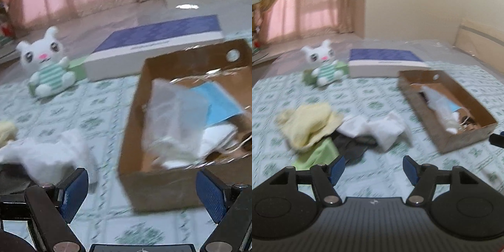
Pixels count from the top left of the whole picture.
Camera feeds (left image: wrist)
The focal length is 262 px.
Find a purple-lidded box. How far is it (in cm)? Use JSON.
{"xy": [160, 45], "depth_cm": 60.3}
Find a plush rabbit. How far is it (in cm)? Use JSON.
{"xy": [47, 69], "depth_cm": 64.1}
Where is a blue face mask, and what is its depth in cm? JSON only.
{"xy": [219, 104], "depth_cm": 39.9}
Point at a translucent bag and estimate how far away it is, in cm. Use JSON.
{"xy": [174, 121], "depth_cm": 31.8}
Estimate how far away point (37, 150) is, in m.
0.343
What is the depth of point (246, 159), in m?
0.230
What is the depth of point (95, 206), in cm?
31.3
